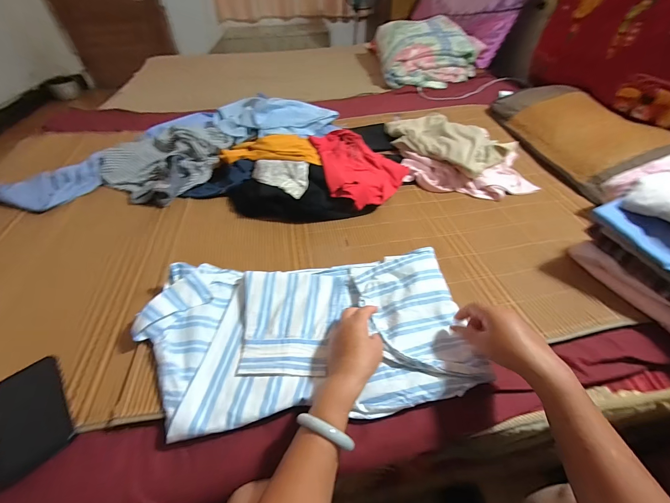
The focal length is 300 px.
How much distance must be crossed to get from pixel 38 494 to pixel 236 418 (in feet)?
0.76

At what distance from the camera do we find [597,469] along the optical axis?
0.30 meters

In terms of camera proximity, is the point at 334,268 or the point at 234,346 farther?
the point at 334,268

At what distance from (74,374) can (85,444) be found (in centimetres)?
11.9

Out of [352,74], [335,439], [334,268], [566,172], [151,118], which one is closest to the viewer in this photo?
[335,439]

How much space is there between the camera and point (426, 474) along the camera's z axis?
498 millimetres

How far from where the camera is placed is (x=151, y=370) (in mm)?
455

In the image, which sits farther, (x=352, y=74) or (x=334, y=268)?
(x=352, y=74)

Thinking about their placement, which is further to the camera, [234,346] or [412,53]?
[412,53]

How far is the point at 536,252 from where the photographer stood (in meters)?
0.64

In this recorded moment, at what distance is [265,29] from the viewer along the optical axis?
7.225 ft

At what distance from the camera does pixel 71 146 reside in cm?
95.5

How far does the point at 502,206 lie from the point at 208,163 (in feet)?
2.65

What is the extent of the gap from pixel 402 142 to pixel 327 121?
0.25m

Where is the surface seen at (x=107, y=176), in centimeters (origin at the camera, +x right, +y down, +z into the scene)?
(-60.8, -20.1, 79.6)

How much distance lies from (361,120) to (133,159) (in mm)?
737

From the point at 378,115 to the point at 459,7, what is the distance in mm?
1024

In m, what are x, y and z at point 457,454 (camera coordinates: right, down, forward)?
(0.189, 0.313, 0.460)

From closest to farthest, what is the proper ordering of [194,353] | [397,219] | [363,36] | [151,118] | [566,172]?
[194,353], [397,219], [566,172], [151,118], [363,36]

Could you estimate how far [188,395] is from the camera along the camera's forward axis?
418mm

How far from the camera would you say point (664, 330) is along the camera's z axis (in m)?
0.48

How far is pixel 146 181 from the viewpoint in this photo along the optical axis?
812 mm

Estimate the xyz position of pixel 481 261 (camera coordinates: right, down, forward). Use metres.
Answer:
(0.312, 0.022, 0.638)
